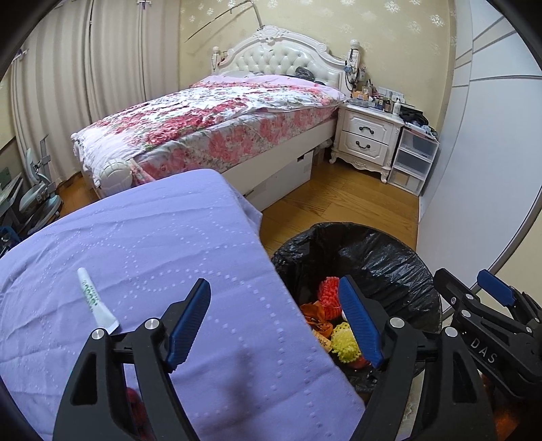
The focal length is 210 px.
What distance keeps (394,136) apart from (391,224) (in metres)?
0.700

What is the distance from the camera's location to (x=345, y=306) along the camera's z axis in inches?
4.01

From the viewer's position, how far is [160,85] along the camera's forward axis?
207.9cm

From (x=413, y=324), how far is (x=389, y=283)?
8.4 cm

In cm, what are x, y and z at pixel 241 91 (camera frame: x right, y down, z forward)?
(-23.7, -97.7, 125.0)

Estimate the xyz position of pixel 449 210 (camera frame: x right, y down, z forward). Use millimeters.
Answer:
(784, -76, 681)

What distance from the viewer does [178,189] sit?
0.949 feet

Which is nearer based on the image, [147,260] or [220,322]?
[220,322]

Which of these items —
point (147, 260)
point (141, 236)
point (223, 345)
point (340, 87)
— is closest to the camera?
point (223, 345)

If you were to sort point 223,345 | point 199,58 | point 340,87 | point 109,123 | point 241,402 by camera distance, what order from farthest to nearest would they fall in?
1. point 199,58
2. point 340,87
3. point 109,123
4. point 223,345
5. point 241,402

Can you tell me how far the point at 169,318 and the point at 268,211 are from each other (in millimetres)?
1176

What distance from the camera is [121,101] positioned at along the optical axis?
1.741 m

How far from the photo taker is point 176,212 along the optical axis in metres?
0.246

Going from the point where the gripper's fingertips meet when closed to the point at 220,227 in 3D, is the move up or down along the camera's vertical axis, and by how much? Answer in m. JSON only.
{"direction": "up", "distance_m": 0.036}

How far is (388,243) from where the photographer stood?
32.7 centimetres

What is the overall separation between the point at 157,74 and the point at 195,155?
265.9 centimetres

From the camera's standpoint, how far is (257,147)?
871 millimetres

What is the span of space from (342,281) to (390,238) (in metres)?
0.271

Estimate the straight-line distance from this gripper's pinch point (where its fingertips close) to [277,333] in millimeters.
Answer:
47

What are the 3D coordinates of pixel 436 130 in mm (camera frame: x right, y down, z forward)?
(1446, -866, 1270)

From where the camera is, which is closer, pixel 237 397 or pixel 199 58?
pixel 237 397

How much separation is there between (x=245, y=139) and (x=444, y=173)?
112.9 cm

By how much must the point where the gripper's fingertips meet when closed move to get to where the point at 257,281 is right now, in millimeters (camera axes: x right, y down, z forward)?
(-14, 12, 48)

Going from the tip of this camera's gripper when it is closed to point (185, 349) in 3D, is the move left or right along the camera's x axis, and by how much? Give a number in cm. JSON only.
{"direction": "left", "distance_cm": 3.7}

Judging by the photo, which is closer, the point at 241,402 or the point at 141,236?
the point at 241,402

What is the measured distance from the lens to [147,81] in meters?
1.870

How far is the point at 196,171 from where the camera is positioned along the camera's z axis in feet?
1.090
